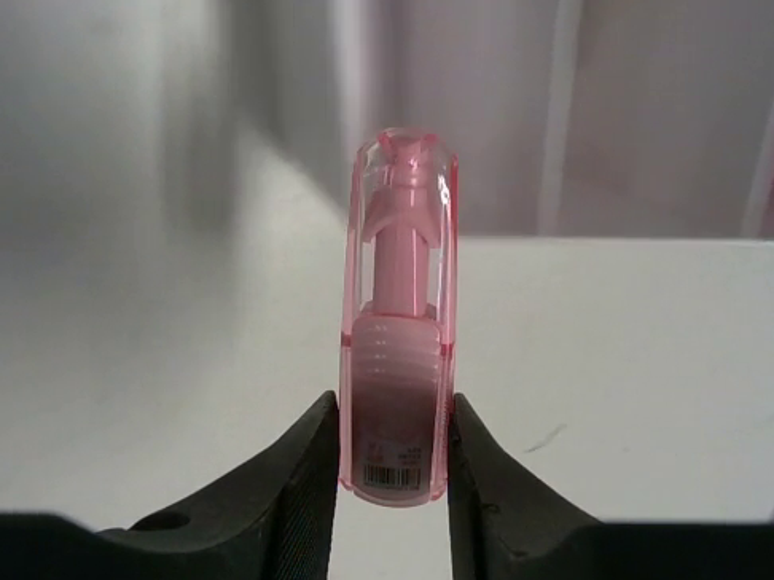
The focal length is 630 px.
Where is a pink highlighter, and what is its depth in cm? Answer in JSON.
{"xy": [397, 341], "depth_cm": 13.5}
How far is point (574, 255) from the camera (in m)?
0.30
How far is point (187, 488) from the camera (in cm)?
26.3
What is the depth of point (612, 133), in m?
0.21
